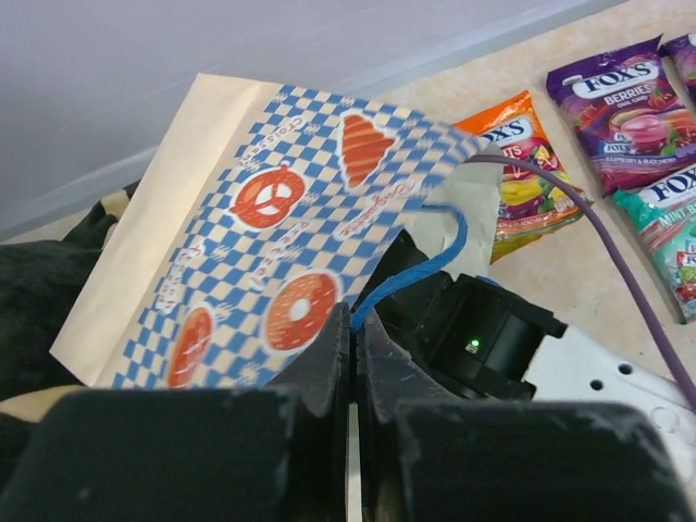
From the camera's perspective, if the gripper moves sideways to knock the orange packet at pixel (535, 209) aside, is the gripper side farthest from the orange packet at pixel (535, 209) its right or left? left
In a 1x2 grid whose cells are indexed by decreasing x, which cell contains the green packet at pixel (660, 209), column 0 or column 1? column 0
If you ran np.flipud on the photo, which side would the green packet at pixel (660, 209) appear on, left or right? right
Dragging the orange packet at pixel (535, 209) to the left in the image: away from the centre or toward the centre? toward the centre
